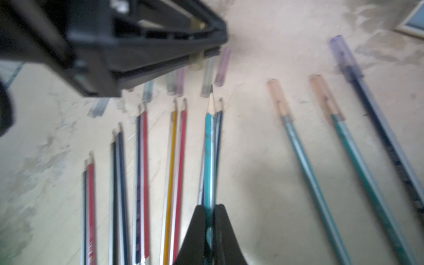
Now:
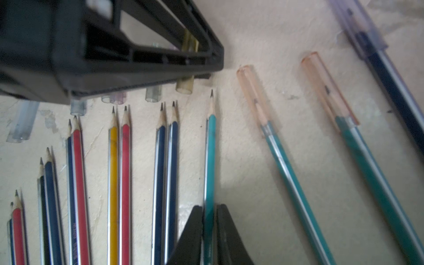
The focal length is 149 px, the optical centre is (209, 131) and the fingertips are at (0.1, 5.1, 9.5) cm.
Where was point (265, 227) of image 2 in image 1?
[281, 182]
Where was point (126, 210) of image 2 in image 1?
[180, 168]
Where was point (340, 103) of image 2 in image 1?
[333, 106]
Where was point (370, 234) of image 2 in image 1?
[353, 196]
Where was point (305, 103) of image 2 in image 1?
[311, 106]
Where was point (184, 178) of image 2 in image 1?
[224, 149]
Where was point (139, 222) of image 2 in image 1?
[188, 177]
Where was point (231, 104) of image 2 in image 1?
[261, 103]
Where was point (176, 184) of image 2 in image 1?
[218, 152]
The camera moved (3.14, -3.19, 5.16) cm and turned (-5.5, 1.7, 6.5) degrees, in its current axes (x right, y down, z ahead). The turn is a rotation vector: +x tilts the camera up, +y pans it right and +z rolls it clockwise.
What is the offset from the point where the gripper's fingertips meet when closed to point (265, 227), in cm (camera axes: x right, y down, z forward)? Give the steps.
Same point in image 1: (281, 182)
Lens distortion: small
With the camera's turn undone = (281, 182) rotated by (5.5, -1.7, -6.5) degrees = (278, 158)
Parallax in y = 158 - 227 = -69 px
Pixels from centre = 158 - 131 = 27 px
Depth = (focal length * move down - pixels from centre * move ahead) / parallax = (149 * (-3.19) - 27 * 5.16) / (-69) = (-475.31 - 139.32) / (-69) = -614.63 / (-69) = 8.9 cm
Right of the camera ~ 3.4 cm
Down from the camera ~ 5.3 cm
Offset = (right, down, depth) - fingertips = (3.4, 5.3, 8.9) - (0.1, 5.1, 9.5) = (3.3, 0.2, -0.6) cm
Between the fingers? maybe
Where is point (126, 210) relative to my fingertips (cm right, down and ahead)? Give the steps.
Same point in image 1: (180, 168)
Lens distortion: small
With the camera's turn undone = (180, 168) rotated by (5.5, -1.7, -6.5) degrees = (180, 157)
Parallax in x = 180 - 126 = 54 px
Pixels from centre = 180 - 209 = -29 px
Depth = (focal length * move right - pixels from centre * move ahead) / parallax = (149 * 3.14 - (-29) * 5.16) / 54 = (467.86 - (-149.64)) / 54 = 617.5 / 54 = 11.4 cm
Right of the camera ~ -6.4 cm
Down from the camera ~ 5.6 cm
Offset = (right, down, depth) - fingertips = (-6.4, 5.6, 11.4) - (0.1, 5.1, 9.5) = (-6.5, 0.5, 1.9) cm
Between the fingers? no
